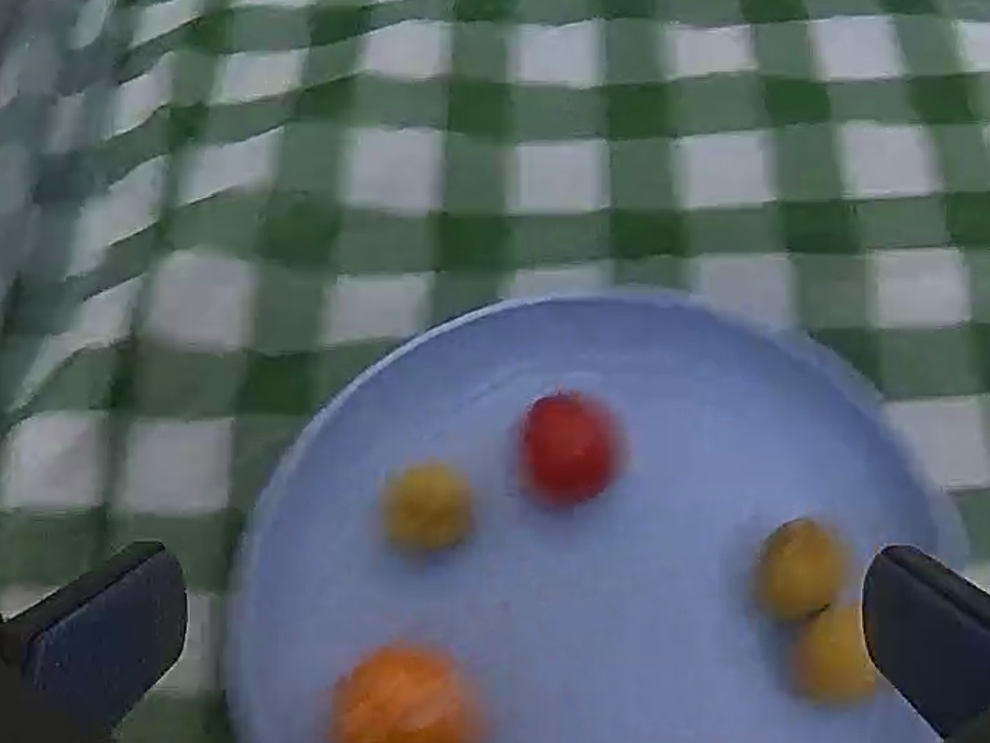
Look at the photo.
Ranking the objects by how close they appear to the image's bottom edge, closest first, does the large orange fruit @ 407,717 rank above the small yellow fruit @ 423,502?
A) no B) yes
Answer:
B
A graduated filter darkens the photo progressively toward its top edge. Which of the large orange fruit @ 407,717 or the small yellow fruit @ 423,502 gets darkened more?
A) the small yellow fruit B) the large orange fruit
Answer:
A
